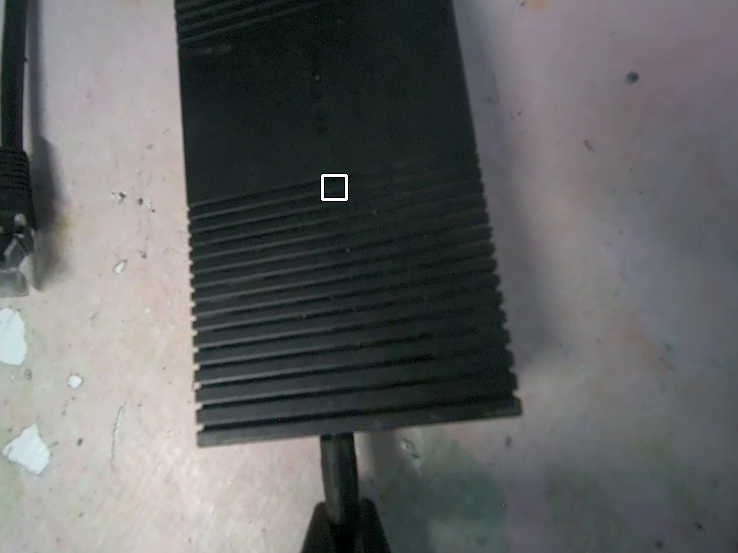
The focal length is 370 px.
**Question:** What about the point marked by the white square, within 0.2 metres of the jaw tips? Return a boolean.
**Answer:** True

